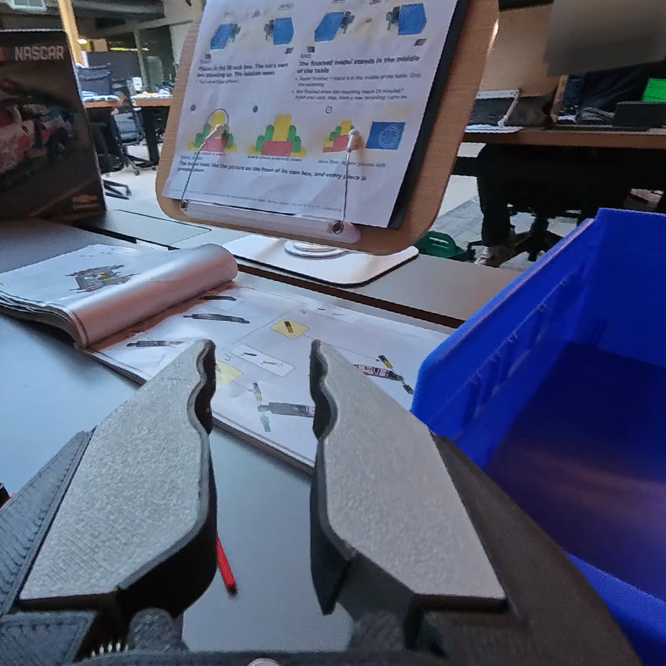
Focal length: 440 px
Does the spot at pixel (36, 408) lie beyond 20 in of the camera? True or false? False.
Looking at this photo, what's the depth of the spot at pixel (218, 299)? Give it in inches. ~17.4 in.
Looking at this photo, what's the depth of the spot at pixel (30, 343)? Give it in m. ~0.358 m.
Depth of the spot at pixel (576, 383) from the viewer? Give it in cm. ~34.0 cm.
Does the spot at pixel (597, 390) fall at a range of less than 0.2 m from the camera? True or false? False.
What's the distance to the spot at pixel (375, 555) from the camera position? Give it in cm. ~6.7 cm.
